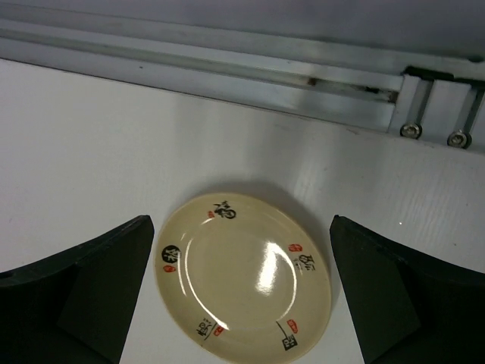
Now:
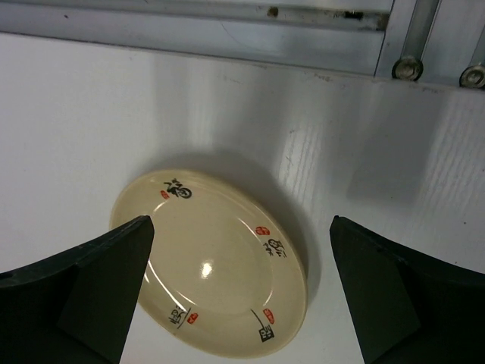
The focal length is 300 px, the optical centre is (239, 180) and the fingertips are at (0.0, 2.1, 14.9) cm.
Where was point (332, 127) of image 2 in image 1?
[356, 168]
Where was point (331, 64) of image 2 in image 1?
[356, 122]
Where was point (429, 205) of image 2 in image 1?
[428, 231]
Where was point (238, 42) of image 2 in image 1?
[285, 100]
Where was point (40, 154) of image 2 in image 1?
[94, 174]
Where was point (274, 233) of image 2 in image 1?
[307, 249]
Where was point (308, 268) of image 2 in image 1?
[331, 280]
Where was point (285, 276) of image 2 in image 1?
[311, 288]
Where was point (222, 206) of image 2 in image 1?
[262, 226]
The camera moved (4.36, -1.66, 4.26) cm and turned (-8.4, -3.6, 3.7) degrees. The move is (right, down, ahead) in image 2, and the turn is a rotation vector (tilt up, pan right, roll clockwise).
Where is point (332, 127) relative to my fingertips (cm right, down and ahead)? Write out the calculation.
Match in image 1: (356, 168)
Lens distortion: small
With the camera's turn undone = (356, 168) rotated by (8.4, 3.6, -3.7) degrees = (378, 114)
Disparity in x = 378 - 332 = 46 px
Pixels from centre = 378 - 239 = 139 px
Depth = (focal length * move right - pixels from centre * move ahead) / disparity = (300 * 4.36 - 139 * 4.26) / 46 = (1308 - 592.14) / 46 = 715.86 / 46 = 15.6 cm
Right of the camera = (x - centre x) * depth / focal length = (332 - 239) * 15.6 / 300 = 4.8 cm
Down from the camera = (y - centre y) * depth / focal length = (127 - 180) * 15.6 / 300 = -2.8 cm
From the fingertips = (right, down, depth) - fingertips = (4.8, -2.8, 15.6) - (0.0, 2.1, 14.9) = (4.8, -4.9, 0.7) cm
Would closing now pinch that exact spot? no
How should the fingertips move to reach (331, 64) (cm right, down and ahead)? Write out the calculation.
Match in image 1: (356, 122)
Lens distortion: small
With the camera's turn undone = (356, 122) rotated by (8.4, 3.6, -3.7) degrees = (378, 64)
Disparity in x = 378 - 331 = 47 px
Pixels from centre = 378 - 239 = 139 px
Depth = (focal length * move right - pixels from centre * move ahead) / disparity = (300 * 4.36 - 139 * 4.26) / 47 = (1308 - 592.14) / 47 = 715.86 / 47 = 15.2 cm
Right of the camera = (x - centre x) * depth / focal length = (331 - 239) * 15.2 / 300 = 4.7 cm
Down from the camera = (y - centre y) * depth / focal length = (64 - 180) * 15.2 / 300 = -5.9 cm
From the fingertips = (right, down, depth) - fingertips = (4.7, -5.9, 15.2) - (0.0, 2.1, 14.9) = (4.7, -8.0, 0.3) cm
Would closing now pinch that exact spot? no
